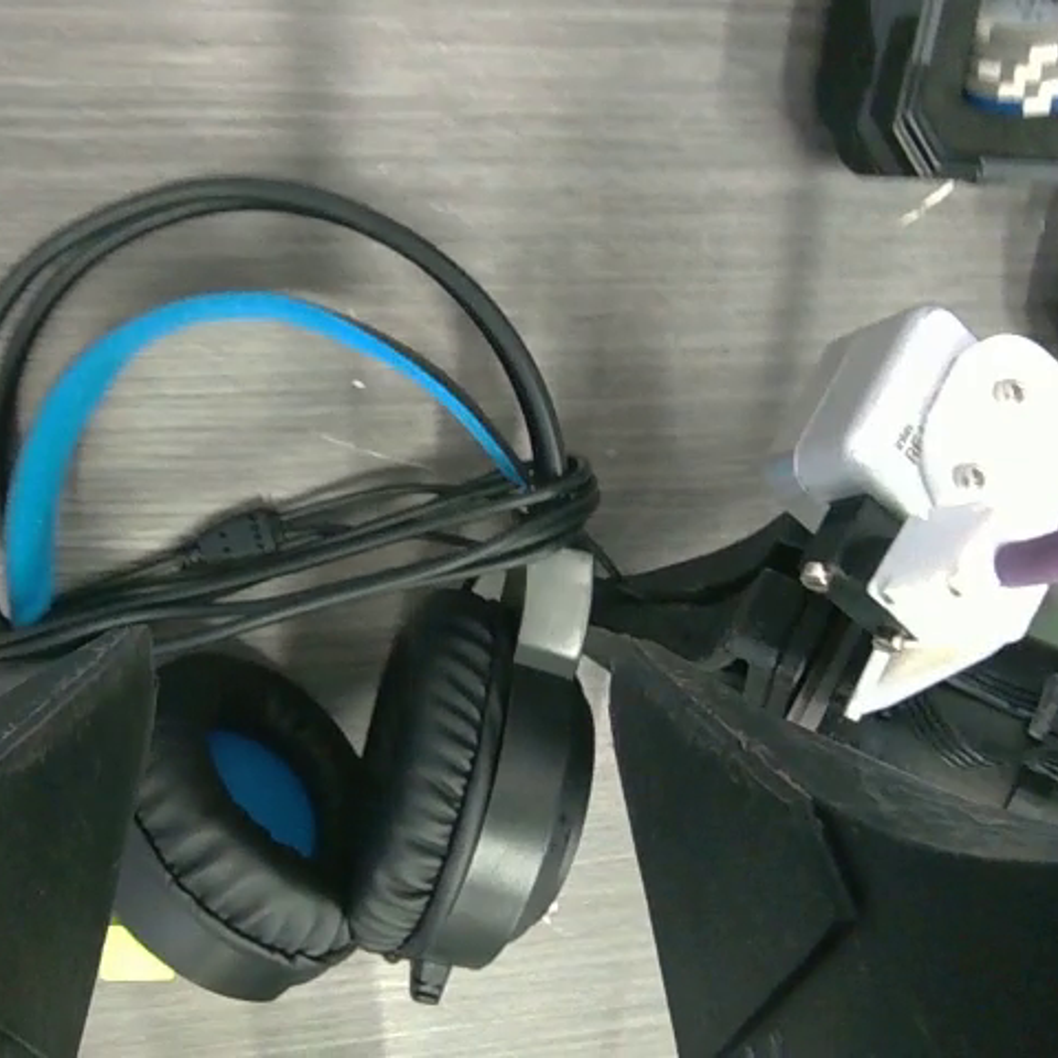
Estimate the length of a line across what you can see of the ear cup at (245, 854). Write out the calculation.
Real size: about 9.3 cm
Edges: (221, 992), (279, 673)
Size in the image = sqrt((279 - 221)^2 + (992 - 673)^2) = 324 px
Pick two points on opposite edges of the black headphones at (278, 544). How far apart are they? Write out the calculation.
Real size: about 22.9 cm
Edges: (109, 208), (489, 962)
Size in the image = sqrt((489 - 109)^2 + (962 - 208)^2) = 844 px
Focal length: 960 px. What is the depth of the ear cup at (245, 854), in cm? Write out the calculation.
Distance = focal length * real size / size in the image = 960 * 9.3 / 324 = 27.6 cm
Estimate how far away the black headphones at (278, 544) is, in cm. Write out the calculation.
Distance = focal length * real size / size in the image = 960 * 22.9 / 844 = 26.0 cm
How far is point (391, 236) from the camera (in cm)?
26.4
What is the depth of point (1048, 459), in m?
0.165
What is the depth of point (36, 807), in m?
0.101
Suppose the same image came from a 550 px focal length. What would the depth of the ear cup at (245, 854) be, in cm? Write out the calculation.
Distance = focal length * real size / size in the image = 550 * 9.3 / 324 = 15.8 cm
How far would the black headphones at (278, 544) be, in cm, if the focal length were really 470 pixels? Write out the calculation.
Distance = focal length * real size / size in the image = 470 * 22.9 / 844 = 12.8 cm
